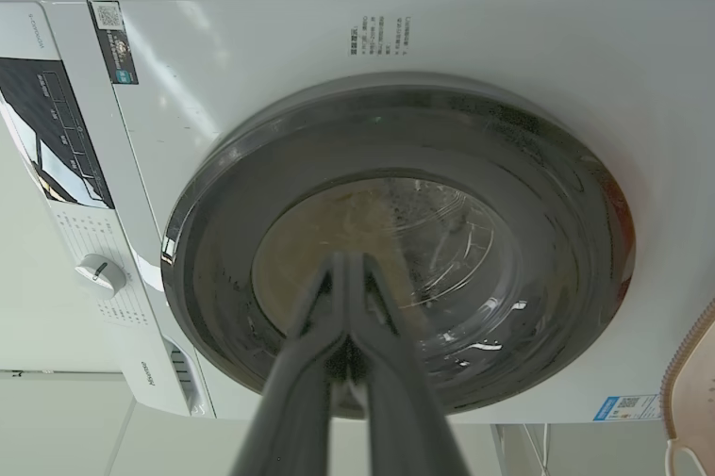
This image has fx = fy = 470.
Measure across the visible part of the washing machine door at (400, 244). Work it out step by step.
True size ~ 44.1 cm
Edge pixels: (172, 219), (628, 270)
Apparent size = sqrt((628 - 172)**2 + (270 - 219)**2) = 459 px
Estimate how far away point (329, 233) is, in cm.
52.4
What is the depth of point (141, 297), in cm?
55.7
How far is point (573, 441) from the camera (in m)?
1.10
